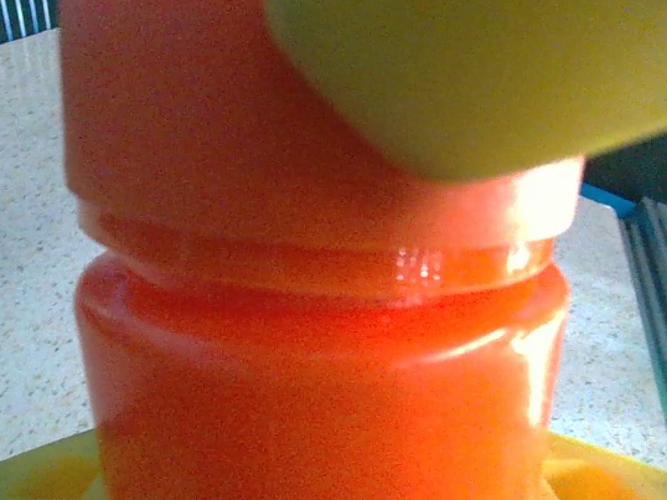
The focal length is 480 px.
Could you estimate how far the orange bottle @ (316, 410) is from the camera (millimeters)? About 45 millimeters
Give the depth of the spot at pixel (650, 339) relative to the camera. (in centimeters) About 44.9 centimeters
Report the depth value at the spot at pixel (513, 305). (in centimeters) About 5.2 centimeters
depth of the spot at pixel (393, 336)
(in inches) About 1.8 inches
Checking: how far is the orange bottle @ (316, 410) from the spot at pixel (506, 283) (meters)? About 0.025 meters
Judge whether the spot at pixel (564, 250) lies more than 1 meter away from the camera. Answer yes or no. No
